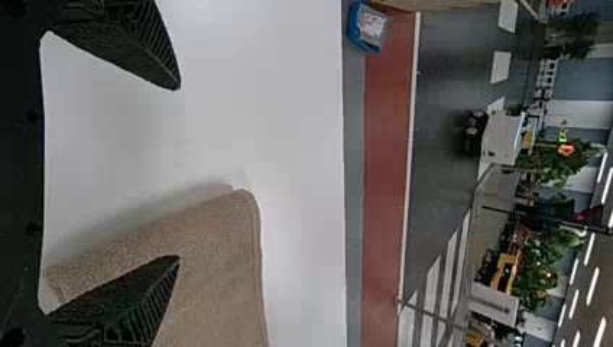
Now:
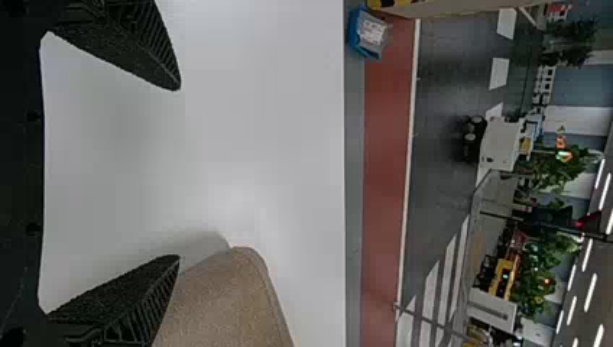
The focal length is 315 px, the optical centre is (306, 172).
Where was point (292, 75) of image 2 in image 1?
[288, 61]
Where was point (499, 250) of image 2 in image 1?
[501, 245]
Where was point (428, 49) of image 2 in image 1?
[429, 43]
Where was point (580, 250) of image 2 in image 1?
[582, 244]
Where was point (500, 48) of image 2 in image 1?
[502, 42]
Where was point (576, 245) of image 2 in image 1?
[578, 239]
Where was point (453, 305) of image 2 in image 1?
[454, 300]
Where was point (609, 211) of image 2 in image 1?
[610, 205]
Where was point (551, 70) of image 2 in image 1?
[553, 63]
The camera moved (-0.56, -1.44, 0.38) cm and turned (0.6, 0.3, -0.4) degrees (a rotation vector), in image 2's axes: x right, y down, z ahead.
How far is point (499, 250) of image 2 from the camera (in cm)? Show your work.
Match in image 1: (501, 245)
Lens distortion: small
Corrected for the turn = (501, 245) rotated by (-0.6, -0.3, 0.4) degrees = (499, 250)
Parallax in x = 499 − 499 = 0 px, too small to triangulate
Depth ≈ 936.0 cm
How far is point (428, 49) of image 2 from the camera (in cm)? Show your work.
Match in image 1: (429, 43)
Lens distortion: small
Corrected for the turn = (429, 43) rotated by (-0.6, -0.3, 0.4) degrees = (427, 48)
Parallax in x = 427 − 428 = -1 px, too small to triangulate
Depth ≈ 291.9 cm
